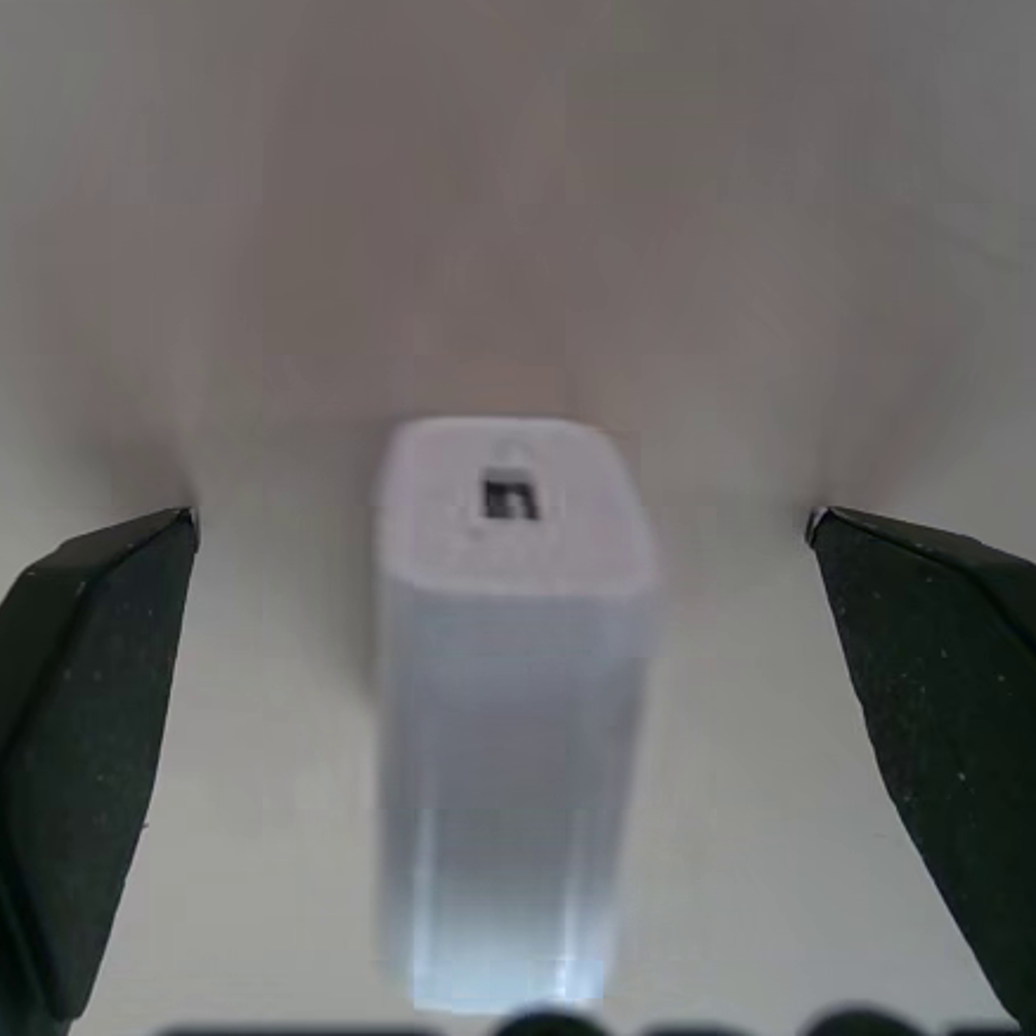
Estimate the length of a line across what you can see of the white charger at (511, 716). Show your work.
Physical size ≈ 2.3 cm
Opposite edges: (379, 716), (639, 716)
Size in the image = 639 - 379 = 260 px
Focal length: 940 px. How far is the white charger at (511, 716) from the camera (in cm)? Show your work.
Distance = focal length × physical size / size in the image = 940 × 2.3 / 260 = 8.3 cm
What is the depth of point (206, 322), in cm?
9.7
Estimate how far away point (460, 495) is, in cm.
8.8
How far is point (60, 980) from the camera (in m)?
0.067
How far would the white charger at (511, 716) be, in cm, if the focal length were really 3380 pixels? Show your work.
Distance = focal length × physical size / size in the image = 3380 × 2.3 / 260 = 29.9 cm
